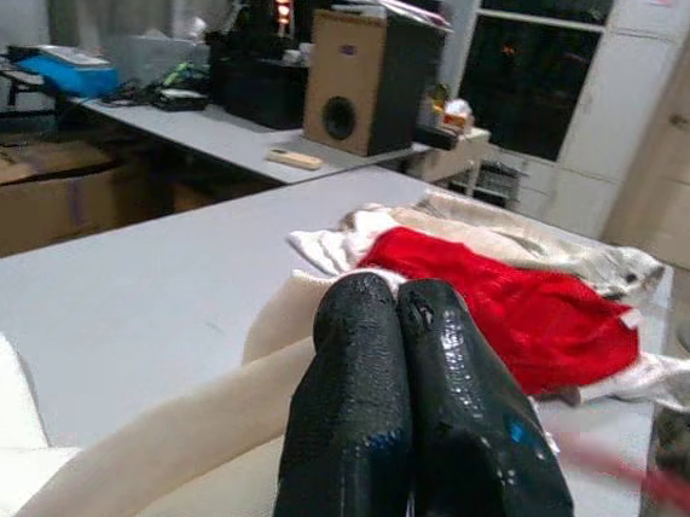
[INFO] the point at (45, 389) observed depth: 40.8 cm
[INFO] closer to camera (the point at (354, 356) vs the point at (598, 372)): the point at (354, 356)
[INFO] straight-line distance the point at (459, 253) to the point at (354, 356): 56.7 cm
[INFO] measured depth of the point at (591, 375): 49.4 cm
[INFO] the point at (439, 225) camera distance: 79.9 cm
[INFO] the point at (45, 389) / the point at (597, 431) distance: 50.7 cm
